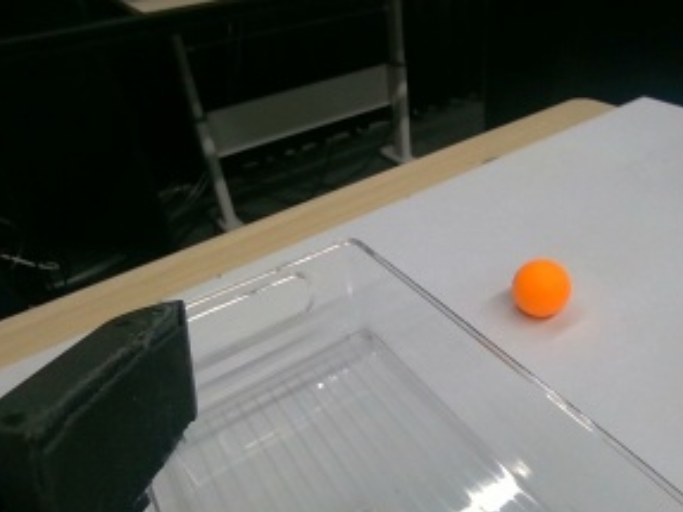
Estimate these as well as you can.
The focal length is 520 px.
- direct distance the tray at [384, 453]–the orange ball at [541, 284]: 15.5 centimeters
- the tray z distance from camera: 29.5 centimeters
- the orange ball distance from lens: 35.4 centimeters
